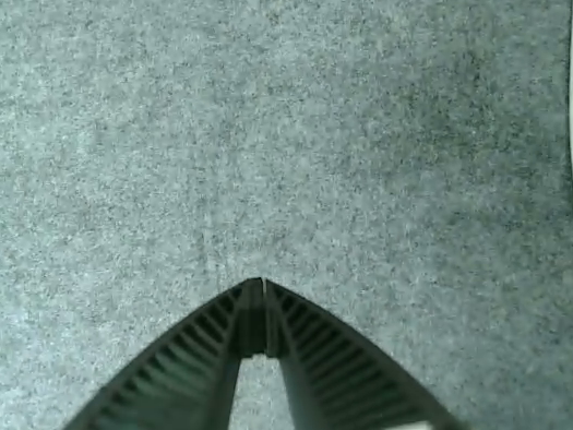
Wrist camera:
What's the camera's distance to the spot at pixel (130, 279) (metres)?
around 0.275 m
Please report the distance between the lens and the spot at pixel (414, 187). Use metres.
around 0.256 m
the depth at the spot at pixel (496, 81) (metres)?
around 0.250 m
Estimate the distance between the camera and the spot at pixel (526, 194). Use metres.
around 0.250 m
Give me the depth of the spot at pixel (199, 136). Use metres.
around 0.267 m
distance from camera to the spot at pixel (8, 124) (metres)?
around 0.279 m
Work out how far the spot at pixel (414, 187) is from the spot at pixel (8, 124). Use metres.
around 0.227 m
